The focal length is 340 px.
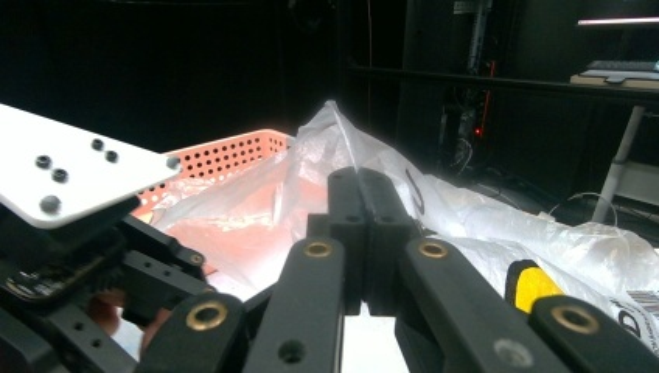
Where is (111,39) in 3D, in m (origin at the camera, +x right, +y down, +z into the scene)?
(-0.621, -0.418, 0.956)

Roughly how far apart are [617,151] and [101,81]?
1.801 meters

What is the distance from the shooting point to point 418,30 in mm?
1406

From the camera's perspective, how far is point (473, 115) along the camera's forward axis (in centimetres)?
191.4

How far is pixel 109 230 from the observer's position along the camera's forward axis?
15.8cm

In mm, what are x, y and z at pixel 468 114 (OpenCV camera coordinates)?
(784, -404, 1894)

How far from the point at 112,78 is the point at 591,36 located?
75.73 inches

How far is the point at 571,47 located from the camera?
1580 mm

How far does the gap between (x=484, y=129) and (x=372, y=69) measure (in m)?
0.951

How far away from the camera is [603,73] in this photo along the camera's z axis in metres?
1.007

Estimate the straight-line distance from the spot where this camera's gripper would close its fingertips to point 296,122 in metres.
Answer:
1.521

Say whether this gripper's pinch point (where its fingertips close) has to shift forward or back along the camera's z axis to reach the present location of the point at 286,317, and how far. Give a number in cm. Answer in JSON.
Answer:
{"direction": "back", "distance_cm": 5.7}

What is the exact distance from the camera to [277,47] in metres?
1.383

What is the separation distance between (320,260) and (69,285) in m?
0.122

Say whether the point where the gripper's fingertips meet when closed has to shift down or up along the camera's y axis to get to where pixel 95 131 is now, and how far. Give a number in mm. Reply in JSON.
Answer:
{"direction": "up", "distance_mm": 169}

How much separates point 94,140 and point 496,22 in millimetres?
2098

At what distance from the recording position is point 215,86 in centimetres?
123.4

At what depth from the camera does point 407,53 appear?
4.618 ft

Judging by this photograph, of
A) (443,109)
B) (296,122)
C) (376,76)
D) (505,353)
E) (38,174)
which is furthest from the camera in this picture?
(443,109)

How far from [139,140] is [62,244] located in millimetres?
1107

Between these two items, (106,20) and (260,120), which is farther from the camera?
(260,120)

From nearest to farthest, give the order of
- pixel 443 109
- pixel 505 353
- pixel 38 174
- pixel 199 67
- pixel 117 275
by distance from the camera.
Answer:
pixel 505 353, pixel 38 174, pixel 117 275, pixel 199 67, pixel 443 109

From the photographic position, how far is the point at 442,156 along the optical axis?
188.7 cm

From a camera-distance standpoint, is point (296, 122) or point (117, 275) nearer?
point (117, 275)

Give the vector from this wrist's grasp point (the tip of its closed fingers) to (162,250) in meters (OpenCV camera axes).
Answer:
(-0.096, 0.027, 0.064)

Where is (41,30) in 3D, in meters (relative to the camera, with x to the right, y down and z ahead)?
(-0.728, -0.395, 0.851)

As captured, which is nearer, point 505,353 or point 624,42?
point 505,353
